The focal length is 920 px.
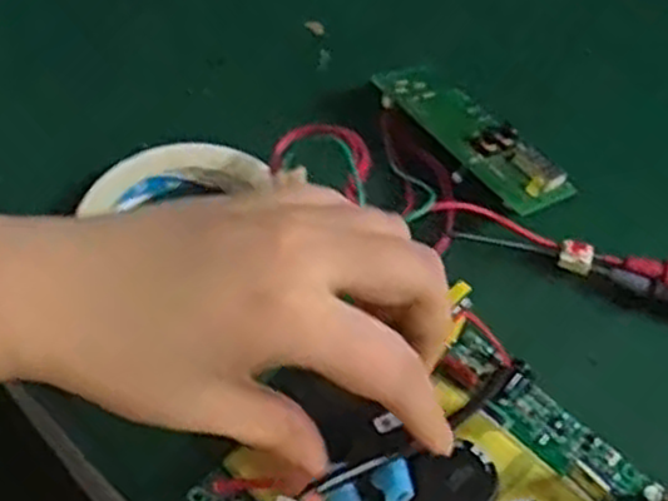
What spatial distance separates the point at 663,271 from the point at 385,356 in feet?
0.663

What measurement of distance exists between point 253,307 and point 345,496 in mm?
100

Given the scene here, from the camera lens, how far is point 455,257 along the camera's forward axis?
1.400 ft

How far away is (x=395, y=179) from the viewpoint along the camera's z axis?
45.7 cm

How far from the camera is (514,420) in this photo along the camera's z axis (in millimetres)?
384

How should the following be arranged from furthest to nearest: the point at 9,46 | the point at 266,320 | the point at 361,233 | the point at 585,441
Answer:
the point at 9,46, the point at 585,441, the point at 361,233, the point at 266,320

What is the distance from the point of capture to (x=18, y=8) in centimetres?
51.9

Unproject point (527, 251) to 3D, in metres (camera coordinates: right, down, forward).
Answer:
(0.089, 0.000, 0.426)

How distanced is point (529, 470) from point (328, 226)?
15.7 centimetres

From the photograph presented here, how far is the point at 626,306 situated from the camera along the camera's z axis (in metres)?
0.414

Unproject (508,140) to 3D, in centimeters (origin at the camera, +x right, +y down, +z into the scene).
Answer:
(8.4, -5.3, 44.6)

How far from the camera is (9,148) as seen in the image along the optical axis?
1.756ft

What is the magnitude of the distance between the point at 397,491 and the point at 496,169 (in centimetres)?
18.0

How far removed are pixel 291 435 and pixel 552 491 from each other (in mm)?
129

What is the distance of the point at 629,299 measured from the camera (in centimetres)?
41.4

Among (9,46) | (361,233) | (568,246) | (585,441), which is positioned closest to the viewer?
(361,233)

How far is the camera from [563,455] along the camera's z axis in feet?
1.241

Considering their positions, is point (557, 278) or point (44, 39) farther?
point (44, 39)

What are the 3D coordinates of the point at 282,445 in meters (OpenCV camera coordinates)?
(-0.017, 0.063, 0.297)

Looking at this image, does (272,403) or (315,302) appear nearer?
(315,302)

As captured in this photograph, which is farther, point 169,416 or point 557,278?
point 557,278

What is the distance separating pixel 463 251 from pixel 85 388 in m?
0.211

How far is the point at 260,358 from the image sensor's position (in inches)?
10.25
